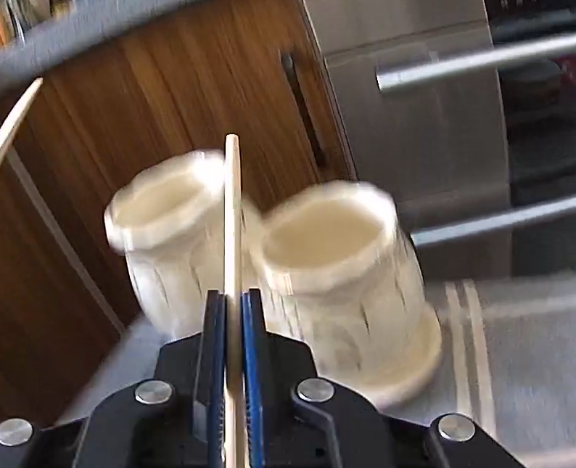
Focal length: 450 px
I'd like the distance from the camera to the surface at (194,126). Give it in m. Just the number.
0.533
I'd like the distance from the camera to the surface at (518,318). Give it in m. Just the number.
0.281
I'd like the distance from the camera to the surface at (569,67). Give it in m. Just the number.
1.255
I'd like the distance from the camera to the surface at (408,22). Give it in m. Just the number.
0.437
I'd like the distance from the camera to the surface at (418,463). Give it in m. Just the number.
0.072
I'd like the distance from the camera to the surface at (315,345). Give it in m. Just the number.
0.228
